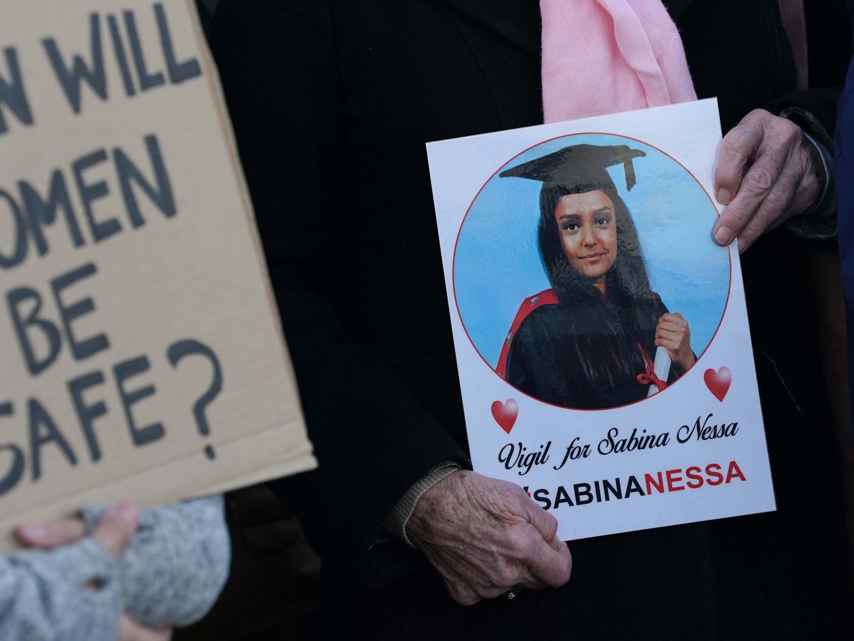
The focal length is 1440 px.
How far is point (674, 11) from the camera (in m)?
1.114
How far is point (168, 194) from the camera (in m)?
0.830
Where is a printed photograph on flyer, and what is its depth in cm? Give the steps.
Pixel: (601, 320)
Opposite edges: (545, 126), (660, 523)
Apparent size = √((660 - 545)² + (523 - 126)²) = 413 px
Actual size ≈ 30.5 cm
Distance = focal length × actual size / apparent size = 1440 × 30.5 / 413 = 106.3 cm
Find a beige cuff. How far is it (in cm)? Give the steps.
Pixel: (413, 499)
Opposite edges: (389, 533), (446, 462)
Apparent size = √((446 - 389)² + (533 - 462)²) = 91 px
Actual size ≈ 6.8 cm
Distance = focal length × actual size / apparent size = 1440 × 6.8 / 91 = 107.6 cm
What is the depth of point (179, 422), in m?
0.831
